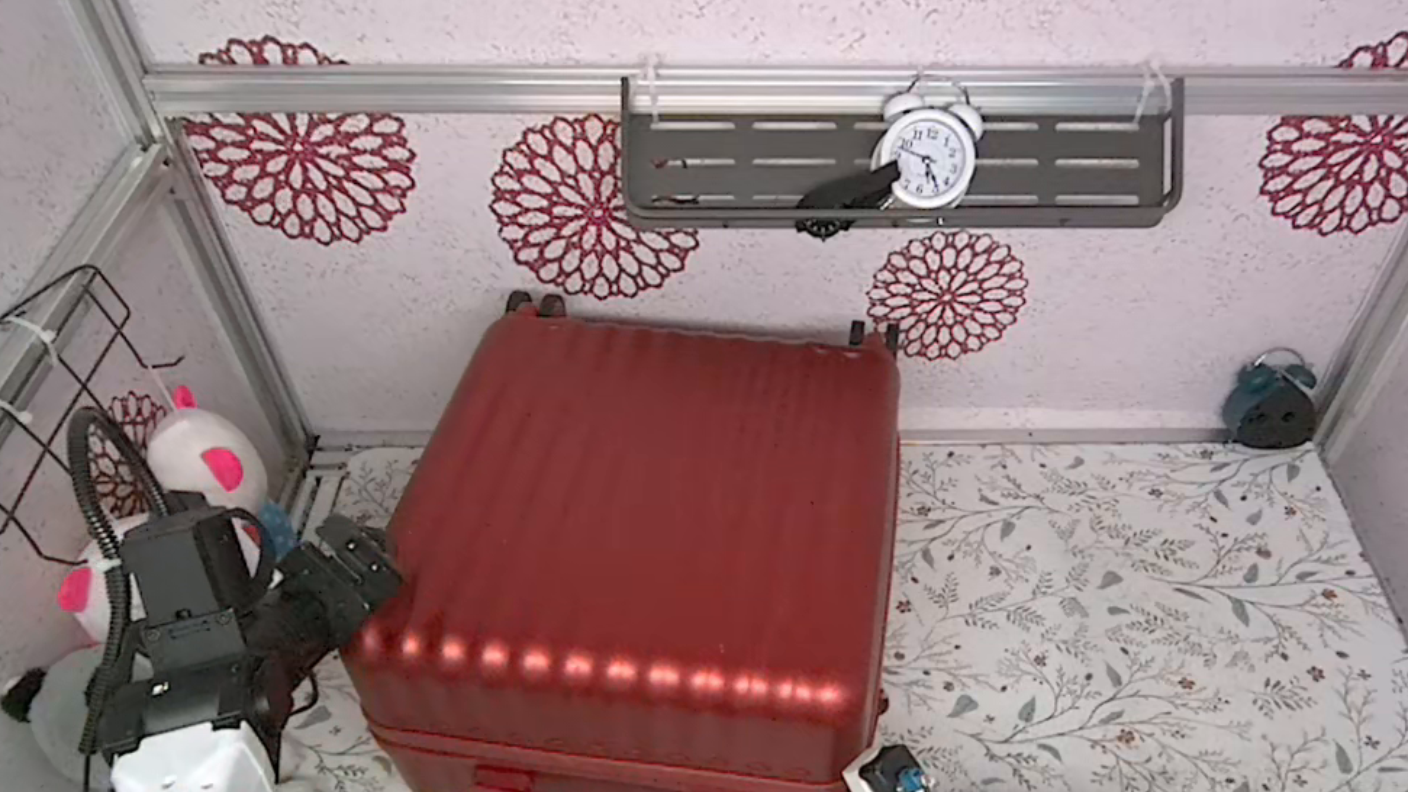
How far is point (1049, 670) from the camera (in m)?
1.05
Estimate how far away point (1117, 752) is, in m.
0.99
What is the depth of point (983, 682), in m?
1.04
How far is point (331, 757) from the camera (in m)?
0.98
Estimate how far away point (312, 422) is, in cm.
126.6
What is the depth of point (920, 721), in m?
1.01
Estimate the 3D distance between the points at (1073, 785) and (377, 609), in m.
0.61
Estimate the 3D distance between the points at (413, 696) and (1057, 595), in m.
0.65
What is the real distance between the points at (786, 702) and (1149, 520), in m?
0.60
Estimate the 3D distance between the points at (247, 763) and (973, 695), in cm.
66.6
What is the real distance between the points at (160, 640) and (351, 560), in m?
0.16
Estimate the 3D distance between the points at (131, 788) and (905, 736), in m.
0.65
